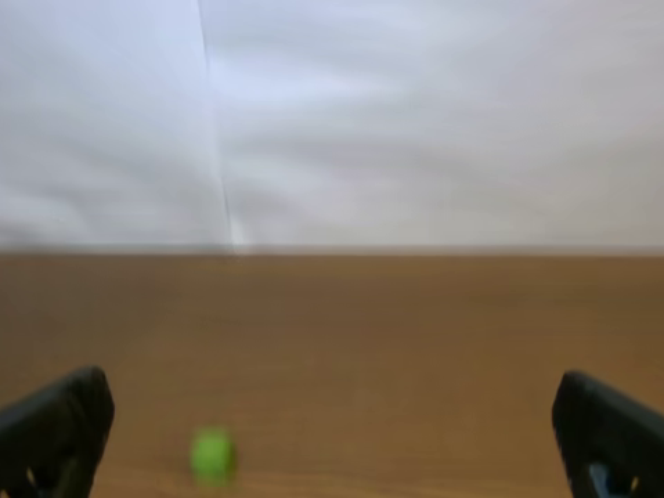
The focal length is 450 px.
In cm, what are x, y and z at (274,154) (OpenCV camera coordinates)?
(-8.0, -13.2, 63.5)

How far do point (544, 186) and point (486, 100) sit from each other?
149mm

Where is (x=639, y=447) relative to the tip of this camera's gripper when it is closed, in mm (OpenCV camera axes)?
(49, 0, -27)

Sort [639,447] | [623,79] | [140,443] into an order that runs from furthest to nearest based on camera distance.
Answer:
[623,79] > [140,443] > [639,447]

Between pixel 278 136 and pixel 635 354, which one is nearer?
pixel 635 354

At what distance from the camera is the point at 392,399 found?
43.8cm

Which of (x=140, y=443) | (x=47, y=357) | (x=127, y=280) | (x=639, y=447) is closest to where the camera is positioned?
(x=639, y=447)

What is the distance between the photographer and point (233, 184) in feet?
2.180

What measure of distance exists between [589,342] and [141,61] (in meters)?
0.644

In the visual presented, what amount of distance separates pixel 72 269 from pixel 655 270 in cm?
84.3

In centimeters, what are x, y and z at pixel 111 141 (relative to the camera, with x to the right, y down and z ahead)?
(-31.8, -15.4, 65.0)

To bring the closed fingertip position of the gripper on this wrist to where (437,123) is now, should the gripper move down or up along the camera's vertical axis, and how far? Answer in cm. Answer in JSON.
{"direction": "up", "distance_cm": 19.5}

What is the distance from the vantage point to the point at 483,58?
55.0 cm

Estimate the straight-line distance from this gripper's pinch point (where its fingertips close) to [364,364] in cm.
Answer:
39.6

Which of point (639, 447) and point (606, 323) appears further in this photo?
point (606, 323)

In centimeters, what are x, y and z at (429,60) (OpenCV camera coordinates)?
(12.0, -23.1, 55.6)

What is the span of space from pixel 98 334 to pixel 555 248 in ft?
2.079

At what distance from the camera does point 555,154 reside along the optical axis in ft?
1.966

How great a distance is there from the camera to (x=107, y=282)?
0.647 m

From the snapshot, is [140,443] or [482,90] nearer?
[140,443]

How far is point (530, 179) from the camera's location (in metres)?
0.619

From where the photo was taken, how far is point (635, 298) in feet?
1.860

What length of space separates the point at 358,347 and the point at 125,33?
48.9 centimetres

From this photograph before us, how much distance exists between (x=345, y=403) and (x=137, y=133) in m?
0.472

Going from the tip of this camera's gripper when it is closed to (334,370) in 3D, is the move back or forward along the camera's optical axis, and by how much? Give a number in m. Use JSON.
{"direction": "forward", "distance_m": 0.379}

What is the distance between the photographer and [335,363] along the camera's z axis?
486mm

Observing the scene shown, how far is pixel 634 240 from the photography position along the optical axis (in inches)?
25.66
